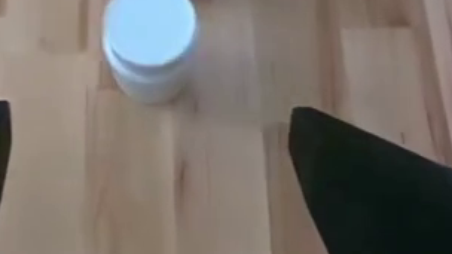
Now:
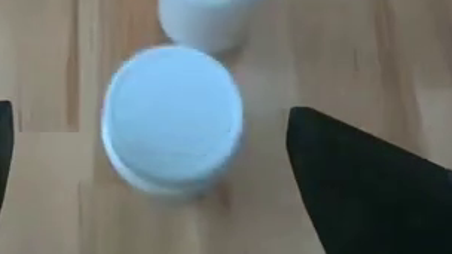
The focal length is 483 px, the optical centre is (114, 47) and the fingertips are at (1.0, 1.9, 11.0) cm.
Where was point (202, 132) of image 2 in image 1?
[170, 36]
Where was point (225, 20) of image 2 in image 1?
out of view
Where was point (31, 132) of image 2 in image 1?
[51, 54]
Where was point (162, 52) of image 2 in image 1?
out of view
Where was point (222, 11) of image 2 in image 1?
out of view
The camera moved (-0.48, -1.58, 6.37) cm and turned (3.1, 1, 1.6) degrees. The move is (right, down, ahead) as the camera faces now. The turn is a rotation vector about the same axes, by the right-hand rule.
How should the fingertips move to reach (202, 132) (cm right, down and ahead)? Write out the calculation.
In image 1: (170, 36)
Lens distortion: small
Corrected for the turn = (170, 36) rotated by (-3.1, -1, -1.6) degrees = (162, 61)
Shift in y = 61 - 132 = -71 px
Pixels from centre = 61 - 47 = 14 px
Depth = (focal length * move down - pixels from centre * move ahead) / shift = (483 * (-1.58) - 14 * 6.37) / (-71) = (-763.14 - 89.18) / (-71) = -852.32 / (-71) = 12.0 cm
Right of the camera = (x - centre x) * depth / focal length = (202 - 114) * 12.0 / 483 = 2.2 cm
Down from the camera = (y - centre y) * depth / focal length = (132 - 47) * 12.0 / 483 = 2.1 cm
From the fingertips = (right, down, depth) - fingertips = (2.2, 2.1, 12.0) - (1.0, 1.9, 11.0) = (1.2, 0.2, 1.0) cm
If I closed now, would that point be between the fingertips? maybe
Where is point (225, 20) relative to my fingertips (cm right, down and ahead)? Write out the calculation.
In image 1: out of view, so can't triangulate
Estimated depth: about 16.6 cm
Right of the camera = (x - centre x) * depth / focal length = (225 - 114) * 16.6 / 483 = 3.8 cm
Down from the camera = (y - centre y) * depth / focal length = (20 - 47) * 16.6 / 483 = -0.9 cm
From the fingertips = (right, down, depth) - fingertips = (3.8, -0.9, 16.6) - (1.0, 1.9, 11.0) = (2.8, -2.8, 5.6) cm
If I closed now, would that point be between the fingertips? no
